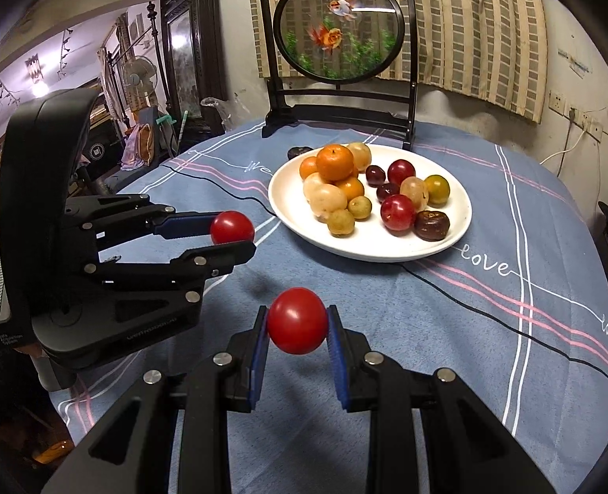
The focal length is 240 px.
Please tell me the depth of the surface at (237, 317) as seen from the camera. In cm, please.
20.1 cm, roughly.
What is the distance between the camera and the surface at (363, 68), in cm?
39.8 cm.
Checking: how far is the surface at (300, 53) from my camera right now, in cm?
About 42.8 cm from the camera.
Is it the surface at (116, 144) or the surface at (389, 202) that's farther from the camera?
Farther: the surface at (116, 144)
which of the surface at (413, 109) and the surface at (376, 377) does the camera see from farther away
The farther one is the surface at (413, 109).
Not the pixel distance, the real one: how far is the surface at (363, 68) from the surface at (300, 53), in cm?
Estimated: 15.2 cm.
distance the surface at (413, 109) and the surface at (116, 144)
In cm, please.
Roughly 465.0 cm in a straight line.
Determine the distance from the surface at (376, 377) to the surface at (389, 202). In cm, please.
Somewhere around 20.2 cm.
